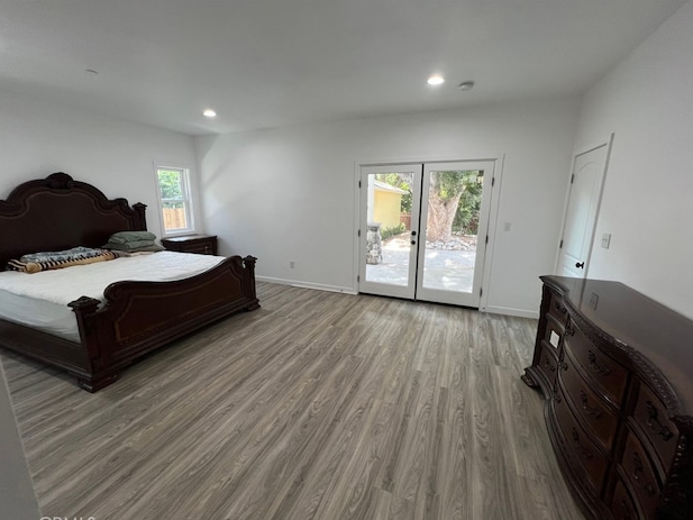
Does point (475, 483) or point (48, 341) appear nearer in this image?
point (475, 483)

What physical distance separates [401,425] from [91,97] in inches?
179

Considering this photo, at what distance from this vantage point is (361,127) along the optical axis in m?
4.11

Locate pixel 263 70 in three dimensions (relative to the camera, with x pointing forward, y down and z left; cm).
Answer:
(264, -167, 73)

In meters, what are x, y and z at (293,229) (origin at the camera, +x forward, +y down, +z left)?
(4.85, -0.50, 0.86)

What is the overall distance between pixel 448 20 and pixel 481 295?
300 centimetres

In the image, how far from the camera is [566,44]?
2.17m

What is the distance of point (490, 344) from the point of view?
9.83 feet

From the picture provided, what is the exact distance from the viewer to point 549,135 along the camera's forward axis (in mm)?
3291

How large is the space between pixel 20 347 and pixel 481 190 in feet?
16.1

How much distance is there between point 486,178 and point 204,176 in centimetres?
461

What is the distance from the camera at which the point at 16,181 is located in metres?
3.32

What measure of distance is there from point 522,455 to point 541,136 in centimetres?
320

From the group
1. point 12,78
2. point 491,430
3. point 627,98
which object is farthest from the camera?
point 12,78

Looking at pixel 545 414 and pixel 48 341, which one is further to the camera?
pixel 48 341

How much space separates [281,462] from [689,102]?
301 centimetres

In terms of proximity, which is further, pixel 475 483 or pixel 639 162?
pixel 639 162

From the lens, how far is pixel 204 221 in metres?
5.56

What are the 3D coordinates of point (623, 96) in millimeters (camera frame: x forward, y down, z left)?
(2307, -1264, -2139)

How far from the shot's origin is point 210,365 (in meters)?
2.59

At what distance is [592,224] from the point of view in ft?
8.60

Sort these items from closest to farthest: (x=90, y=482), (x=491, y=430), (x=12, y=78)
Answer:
(x=90, y=482)
(x=491, y=430)
(x=12, y=78)

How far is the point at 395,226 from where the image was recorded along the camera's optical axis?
4.19m
